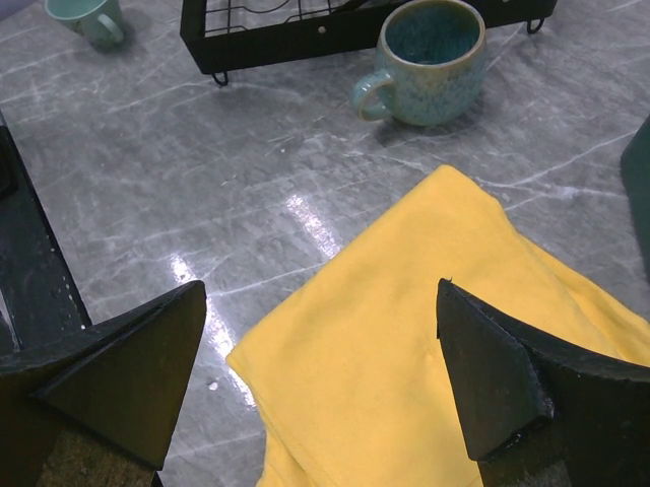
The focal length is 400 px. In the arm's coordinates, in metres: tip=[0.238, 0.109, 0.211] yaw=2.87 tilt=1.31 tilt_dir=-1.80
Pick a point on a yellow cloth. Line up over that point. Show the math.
Yellow cloth: at (343, 370)
Where the gripper would land: (359, 360)
Offset right in the picture ≈ -0.013 m
Offset up in the picture ≈ -0.008 m
Picture right, in the arm's axes = (cos(yaw), sin(yaw)) = (cos(2.87), sin(2.87)) = (-0.963, 0.268)
Picture up, in the arm's axes = (-sin(yaw), cos(yaw)) = (-0.268, -0.963)
Move = offset right × picture right + offset up × picture up = -0.013 × (-0.963, 0.268) + (-0.008) × (-0.268, -0.963) = (0.015, 0.004) m
Goal = tip + move = (0.238, 0.109) + (0.015, 0.004) = (0.253, 0.113) m
Length of the move = √(0.015² + 0.004²) = 0.016 m
Lined up already (within 0.02 m)? 0.016 < 0.02, so yes
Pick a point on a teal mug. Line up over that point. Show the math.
Teal mug: at (425, 81)
Where the gripper would land: (359, 360)
Offset right in the picture ≈ 0.066 m
Offset up in the picture ≈ 0.229 m
Picture right, in the arm's axes = (cos(yaw), sin(yaw)) = (cos(2.87), sin(2.87)) = (-0.963, 0.268)
Picture up, in the arm's axes = (-sin(yaw), cos(yaw)) = (-0.268, -0.963)
Move = offset right × picture right + offset up × picture up = 0.066 × (-0.963, 0.268) + 0.229 × (-0.268, -0.963) = (-0.125, -0.203) m
Goal = tip + move = (0.238, 0.109) + (-0.125, -0.203) = (0.113, -0.094) m
Length of the move = √((-0.125)² + (-0.203)²) = 0.238 m
Lined up already (within 0.02 m)? 0.238 ≥ 0.02, so no
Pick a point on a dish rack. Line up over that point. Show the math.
Dish rack: at (229, 35)
Where the gripper would land: (359, 360)
Offset right in the picture ≈ -0.128 m
Offset up in the picture ≈ 0.324 m
Picture right, in the arm's axes = (cos(yaw), sin(yaw)) = (cos(2.87), sin(2.87)) = (-0.963, 0.268)
Picture up, in the arm's axes = (-sin(yaw), cos(yaw)) = (-0.268, -0.963)
Move = offset right × picture right + offset up × picture up = -0.128 × (-0.963, 0.268) + 0.324 × (-0.268, -0.963) = (0.036, -0.346) m
Goal = tip + move = (0.238, 0.109) + (0.036, -0.346) = (0.274, -0.237) m
Length of the move = √(0.036² + (-0.346)²) = 0.348 m
Lined up already (within 0.02 m)? 0.348 ≥ 0.02, so no
